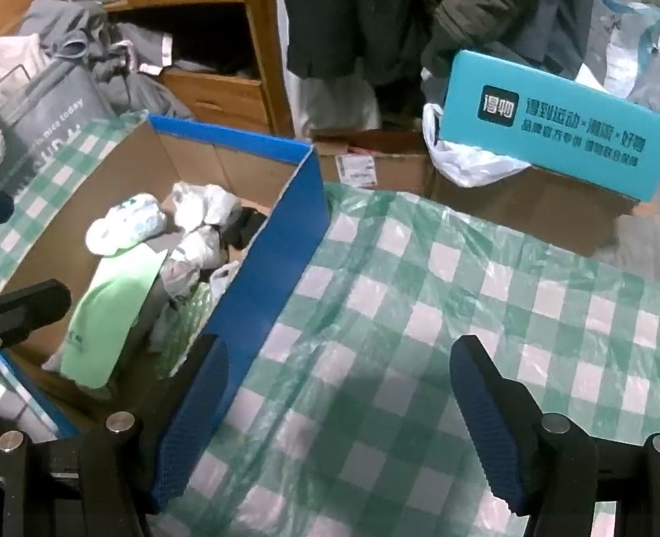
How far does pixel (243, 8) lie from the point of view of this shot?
69.1 cm from the camera.
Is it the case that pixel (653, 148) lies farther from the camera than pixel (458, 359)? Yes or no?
yes
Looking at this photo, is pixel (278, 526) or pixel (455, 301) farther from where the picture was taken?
Pixel (455, 301).
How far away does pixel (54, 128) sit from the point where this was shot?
Estimated at 57.3 cm.
